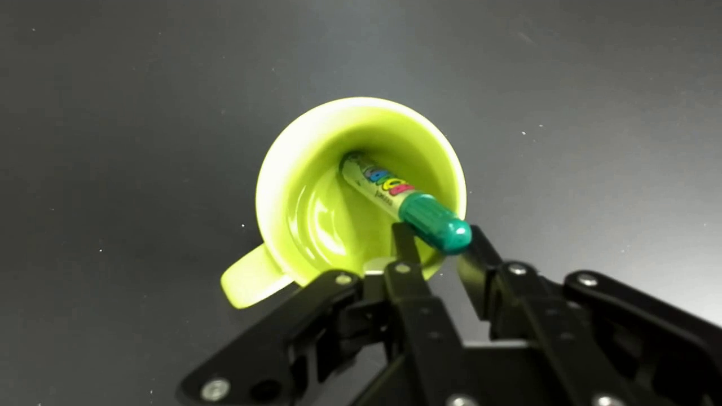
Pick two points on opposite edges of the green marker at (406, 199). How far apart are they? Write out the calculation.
Real size ≈ 1.5 cm
Endpoints: (394, 216), (415, 188)
Apparent size = sqrt((415 - 394)^2 + (216 - 188)^2) = 35 px
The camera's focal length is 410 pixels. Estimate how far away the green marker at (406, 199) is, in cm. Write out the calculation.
Depth = focal length * real size / apparent size = 410 * 1.5 / 35 = 17.6 cm
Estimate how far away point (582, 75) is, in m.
0.286
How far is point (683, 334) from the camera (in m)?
0.097
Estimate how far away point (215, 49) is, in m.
0.282
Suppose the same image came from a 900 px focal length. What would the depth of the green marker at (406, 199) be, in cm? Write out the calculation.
Depth = focal length * real size / apparent size = 900 * 1.5 / 35 = 38.6 cm
